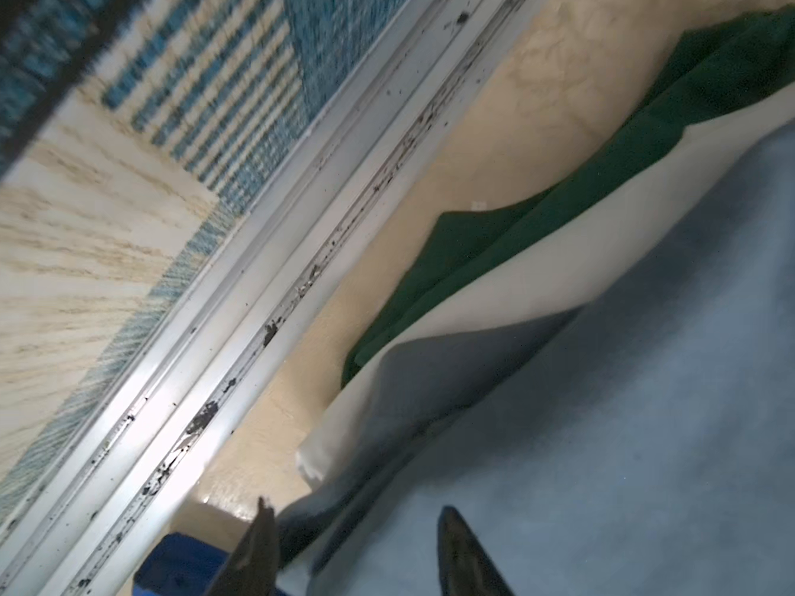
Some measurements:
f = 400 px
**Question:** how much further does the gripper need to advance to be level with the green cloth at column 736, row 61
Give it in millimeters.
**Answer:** 127 millimeters from the fingertips.

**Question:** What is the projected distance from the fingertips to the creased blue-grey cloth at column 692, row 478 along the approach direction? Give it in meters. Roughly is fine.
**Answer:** The creased blue-grey cloth at column 692, row 478 is 0.02 meters ahead.

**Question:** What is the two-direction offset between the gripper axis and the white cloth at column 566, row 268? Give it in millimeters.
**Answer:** The alignment correction needed for the white cloth at column 566, row 268 in gripper coordinates is 78 millimeters right and 31 millimeters up.

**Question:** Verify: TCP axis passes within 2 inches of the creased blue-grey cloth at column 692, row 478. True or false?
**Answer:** false

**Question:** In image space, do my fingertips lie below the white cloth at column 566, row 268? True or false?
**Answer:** True.

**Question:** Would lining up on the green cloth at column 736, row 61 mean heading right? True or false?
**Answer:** true

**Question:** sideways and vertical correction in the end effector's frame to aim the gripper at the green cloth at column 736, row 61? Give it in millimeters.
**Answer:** It's 162 millimeters right and 96 millimeters up in the gripper's frame.

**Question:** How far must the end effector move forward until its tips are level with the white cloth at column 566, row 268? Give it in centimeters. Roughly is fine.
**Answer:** The white cloth at column 566, row 268 is 7 centimeters ahead.

